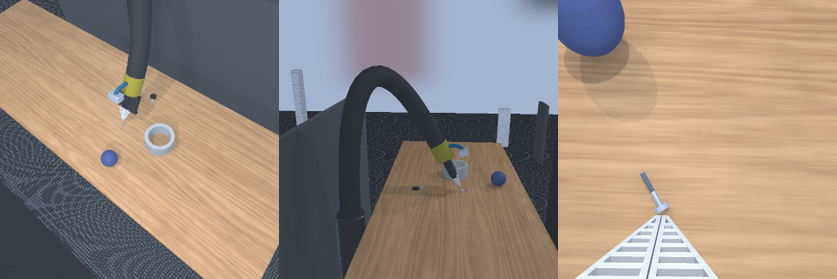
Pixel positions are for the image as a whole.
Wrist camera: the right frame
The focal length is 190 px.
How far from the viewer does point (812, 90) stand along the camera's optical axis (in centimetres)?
17.9

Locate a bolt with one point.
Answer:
(654, 194)

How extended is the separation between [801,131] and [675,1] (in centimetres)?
17.2

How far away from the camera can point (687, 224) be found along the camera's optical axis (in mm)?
131

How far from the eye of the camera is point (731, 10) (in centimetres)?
20.0

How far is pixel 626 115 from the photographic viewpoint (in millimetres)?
151

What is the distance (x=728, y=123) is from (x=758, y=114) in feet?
0.085

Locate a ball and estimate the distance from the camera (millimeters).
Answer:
(584, 16), 120 millimeters

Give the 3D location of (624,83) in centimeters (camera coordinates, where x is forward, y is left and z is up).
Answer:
(15.9, 6.3, 4.7)

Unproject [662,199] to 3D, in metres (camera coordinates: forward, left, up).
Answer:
(0.134, 0.025, -0.043)

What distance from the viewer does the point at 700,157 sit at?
0.484ft

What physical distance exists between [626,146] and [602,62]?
8.2 cm

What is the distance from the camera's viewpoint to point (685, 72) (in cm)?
17.0

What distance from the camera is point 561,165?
13.2cm

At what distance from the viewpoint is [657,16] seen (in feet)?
0.613

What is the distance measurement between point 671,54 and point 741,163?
4.45 inches
